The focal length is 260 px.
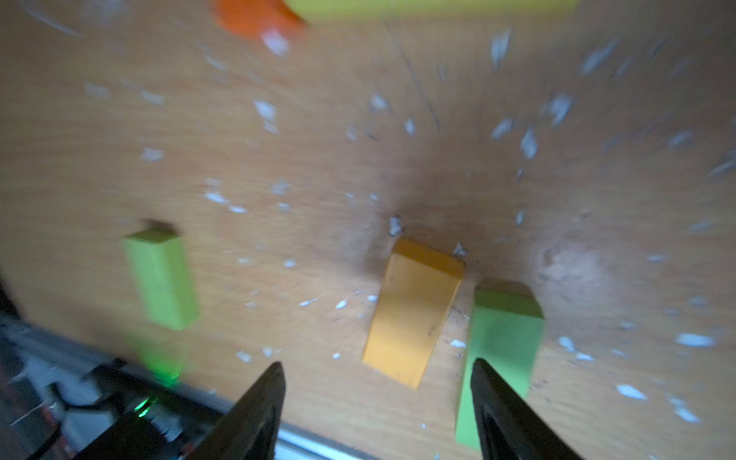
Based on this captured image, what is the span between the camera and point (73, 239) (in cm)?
20.5

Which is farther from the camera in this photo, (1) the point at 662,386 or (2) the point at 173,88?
(2) the point at 173,88

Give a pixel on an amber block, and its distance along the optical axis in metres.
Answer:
[414, 315], 0.106 metres

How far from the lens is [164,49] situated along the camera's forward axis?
12.1 cm

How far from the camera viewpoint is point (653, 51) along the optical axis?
0.231ft

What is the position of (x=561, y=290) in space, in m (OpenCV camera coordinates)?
(0.072, 0.022, 0.097)

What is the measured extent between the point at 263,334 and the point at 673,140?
0.20m

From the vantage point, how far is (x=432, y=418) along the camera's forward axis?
0.14 meters

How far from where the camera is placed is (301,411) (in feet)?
0.59

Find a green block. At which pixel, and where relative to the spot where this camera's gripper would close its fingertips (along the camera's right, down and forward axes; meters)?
(501, 342), offset (0.049, -0.010, 0.004)

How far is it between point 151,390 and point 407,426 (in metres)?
0.24

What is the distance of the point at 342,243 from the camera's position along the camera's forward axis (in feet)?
0.40

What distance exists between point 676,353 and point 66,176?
34.2 centimetres

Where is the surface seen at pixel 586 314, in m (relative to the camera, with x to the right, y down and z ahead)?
(0.081, 0.031, 0.097)

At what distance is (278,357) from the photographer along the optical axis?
0.551 feet

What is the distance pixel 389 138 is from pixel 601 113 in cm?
6.7

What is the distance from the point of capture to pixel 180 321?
17.2 cm

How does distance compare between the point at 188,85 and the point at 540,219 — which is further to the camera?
the point at 188,85

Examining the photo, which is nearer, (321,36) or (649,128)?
(649,128)
